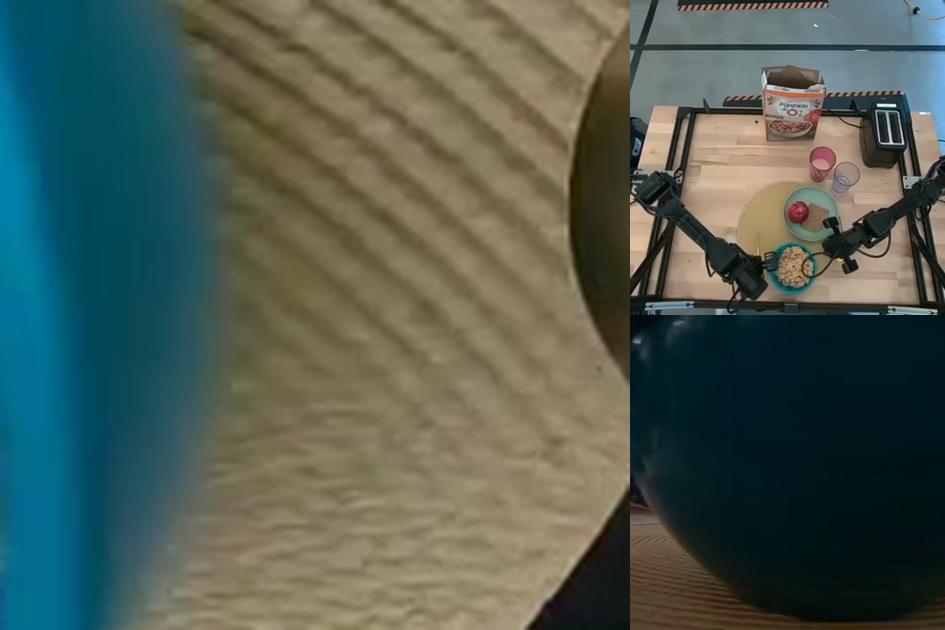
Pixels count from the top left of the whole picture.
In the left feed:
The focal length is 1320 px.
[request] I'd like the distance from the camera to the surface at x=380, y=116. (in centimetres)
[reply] 13.5
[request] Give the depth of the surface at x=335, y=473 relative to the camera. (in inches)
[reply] 5.9
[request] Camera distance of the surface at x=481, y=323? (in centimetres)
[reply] 13.4
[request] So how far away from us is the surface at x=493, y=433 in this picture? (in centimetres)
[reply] 13.7
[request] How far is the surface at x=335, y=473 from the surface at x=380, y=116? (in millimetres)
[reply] 40
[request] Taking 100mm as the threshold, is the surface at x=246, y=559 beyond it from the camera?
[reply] yes
